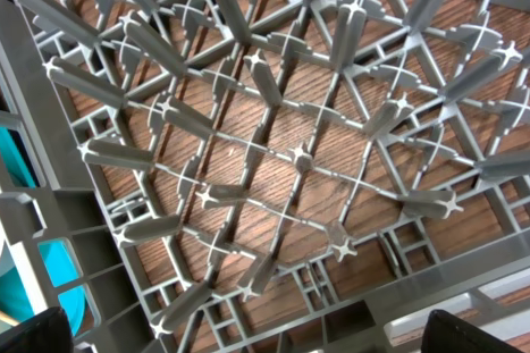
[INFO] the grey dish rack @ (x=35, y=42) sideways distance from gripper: 171 millimeters left.
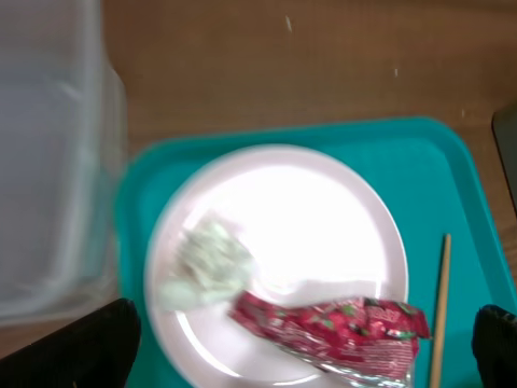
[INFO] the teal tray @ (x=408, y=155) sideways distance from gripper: 94 millimeters right.
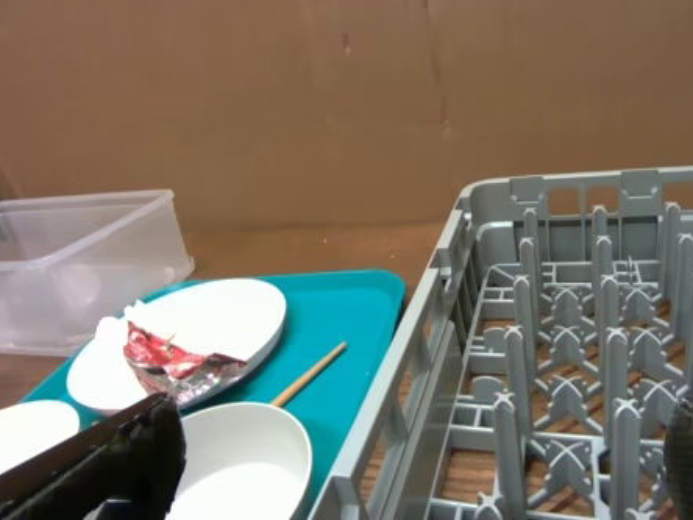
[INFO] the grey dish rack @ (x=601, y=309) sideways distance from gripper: 109 millimeters right.
